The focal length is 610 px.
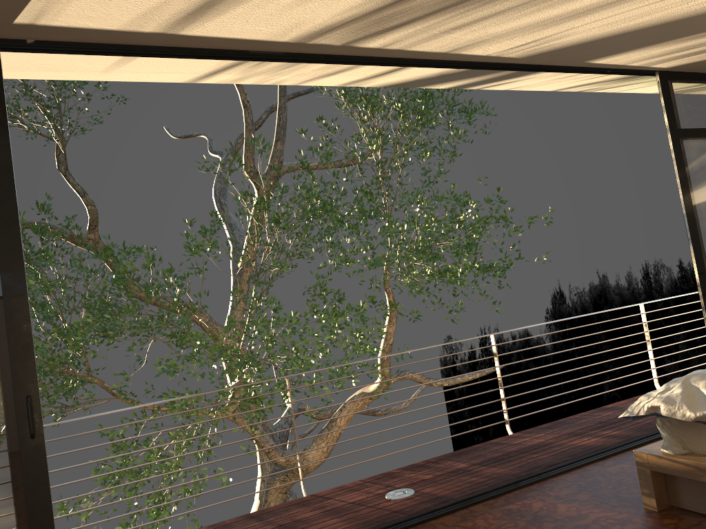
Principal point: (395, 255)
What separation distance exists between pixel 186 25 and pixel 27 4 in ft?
1.93

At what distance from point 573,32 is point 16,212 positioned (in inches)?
109

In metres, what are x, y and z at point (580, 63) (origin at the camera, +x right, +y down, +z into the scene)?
(1.20, -1.25, 3.94)

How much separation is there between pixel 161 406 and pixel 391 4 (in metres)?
8.36

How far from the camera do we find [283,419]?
40.5 ft

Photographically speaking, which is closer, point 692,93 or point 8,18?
point 8,18

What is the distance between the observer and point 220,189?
13745 millimetres

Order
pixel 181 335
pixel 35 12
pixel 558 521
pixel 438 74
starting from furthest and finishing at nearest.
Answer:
1. pixel 181 335
2. pixel 438 74
3. pixel 558 521
4. pixel 35 12

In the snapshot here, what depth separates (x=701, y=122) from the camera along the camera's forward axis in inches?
179

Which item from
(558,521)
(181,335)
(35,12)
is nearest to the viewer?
(35,12)

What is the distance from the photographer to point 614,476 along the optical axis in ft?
11.0

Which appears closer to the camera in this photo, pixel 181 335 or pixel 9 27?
pixel 9 27

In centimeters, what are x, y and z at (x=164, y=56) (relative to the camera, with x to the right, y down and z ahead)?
(-112, -96, 294)

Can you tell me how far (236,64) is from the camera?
3.31 metres

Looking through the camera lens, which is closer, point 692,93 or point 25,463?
point 25,463

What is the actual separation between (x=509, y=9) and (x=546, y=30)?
1.52 ft

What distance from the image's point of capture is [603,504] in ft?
9.76

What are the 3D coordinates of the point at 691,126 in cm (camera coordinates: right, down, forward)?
(218, -95, 448)

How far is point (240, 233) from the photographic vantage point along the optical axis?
42.5 ft

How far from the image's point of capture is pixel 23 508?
239cm

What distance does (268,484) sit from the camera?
11.2 meters

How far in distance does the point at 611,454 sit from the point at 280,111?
9.30 meters

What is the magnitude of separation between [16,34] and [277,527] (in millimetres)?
2728
